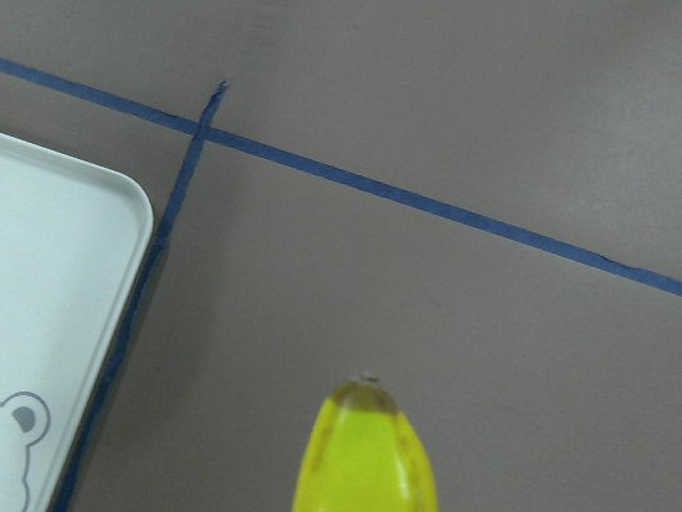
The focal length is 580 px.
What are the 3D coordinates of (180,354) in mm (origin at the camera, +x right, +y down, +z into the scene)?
(-106, 66, 380)

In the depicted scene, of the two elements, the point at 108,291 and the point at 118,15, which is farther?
the point at 118,15

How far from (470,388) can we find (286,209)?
0.564ft

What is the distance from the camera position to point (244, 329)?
1.260 ft

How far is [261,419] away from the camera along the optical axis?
37.6 centimetres

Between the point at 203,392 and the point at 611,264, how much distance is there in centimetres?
28.9

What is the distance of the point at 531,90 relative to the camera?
1.367ft

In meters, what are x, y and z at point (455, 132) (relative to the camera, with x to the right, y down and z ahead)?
(0.080, -0.087, 0.410)

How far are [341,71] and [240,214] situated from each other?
12.5 cm

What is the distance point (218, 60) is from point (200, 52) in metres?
0.014

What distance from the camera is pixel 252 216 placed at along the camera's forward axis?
0.395m

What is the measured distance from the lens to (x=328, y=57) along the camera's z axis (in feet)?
1.360

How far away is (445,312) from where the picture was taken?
0.391 metres

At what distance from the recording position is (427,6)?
1.389 ft

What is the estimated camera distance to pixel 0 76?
15.89 inches

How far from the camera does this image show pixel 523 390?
385 mm

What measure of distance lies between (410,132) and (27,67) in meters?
0.276

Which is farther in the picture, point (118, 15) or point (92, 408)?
point (118, 15)

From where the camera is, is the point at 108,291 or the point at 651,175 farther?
the point at 651,175

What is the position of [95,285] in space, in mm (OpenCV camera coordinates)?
(-164, 20, 381)

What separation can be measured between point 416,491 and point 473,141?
308 millimetres
